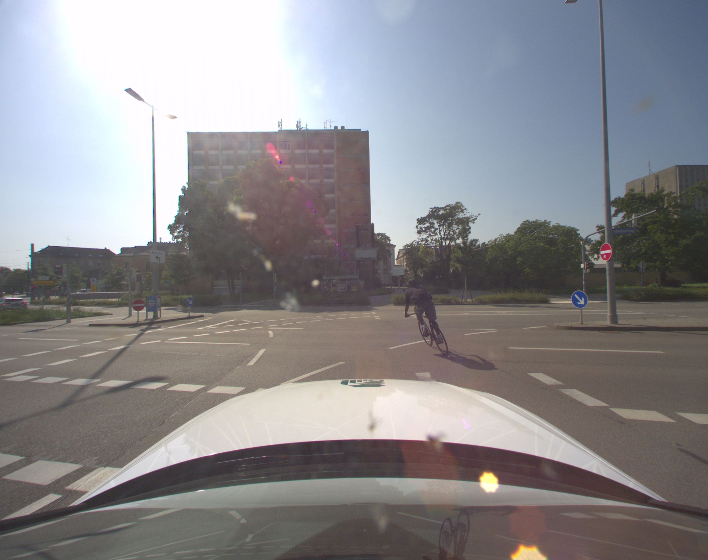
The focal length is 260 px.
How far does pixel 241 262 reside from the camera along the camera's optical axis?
3493cm

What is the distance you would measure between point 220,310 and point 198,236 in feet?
54.2

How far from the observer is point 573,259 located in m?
25.3

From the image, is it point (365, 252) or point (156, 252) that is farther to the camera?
point (365, 252)

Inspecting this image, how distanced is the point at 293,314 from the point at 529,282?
2741cm

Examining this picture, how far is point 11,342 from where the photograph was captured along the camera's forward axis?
881 cm

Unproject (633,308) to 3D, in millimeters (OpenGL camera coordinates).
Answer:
(15842, -1697, -15262)

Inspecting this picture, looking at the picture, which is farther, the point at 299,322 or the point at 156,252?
the point at 156,252

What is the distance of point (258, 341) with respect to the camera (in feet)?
25.5

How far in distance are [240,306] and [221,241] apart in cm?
1031

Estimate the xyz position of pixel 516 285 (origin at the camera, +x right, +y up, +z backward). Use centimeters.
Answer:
(2249, -92, -3782)

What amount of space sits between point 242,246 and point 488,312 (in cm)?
2951

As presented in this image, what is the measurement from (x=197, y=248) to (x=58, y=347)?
3356 cm

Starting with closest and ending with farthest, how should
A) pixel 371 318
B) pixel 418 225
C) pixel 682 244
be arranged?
pixel 371 318 → pixel 682 244 → pixel 418 225

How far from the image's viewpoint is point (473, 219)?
169ft

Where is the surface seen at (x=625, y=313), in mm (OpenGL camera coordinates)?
(12998, -1685, -12912)

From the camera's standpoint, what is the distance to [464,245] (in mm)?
22833

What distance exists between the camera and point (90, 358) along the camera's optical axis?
20.2 feet

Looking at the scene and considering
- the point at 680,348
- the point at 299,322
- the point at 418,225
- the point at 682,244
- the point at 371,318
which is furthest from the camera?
the point at 418,225

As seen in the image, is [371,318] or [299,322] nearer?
[299,322]

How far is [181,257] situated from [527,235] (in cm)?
3768

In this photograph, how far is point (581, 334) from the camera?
25.3 feet

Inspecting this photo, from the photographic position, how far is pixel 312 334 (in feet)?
28.6
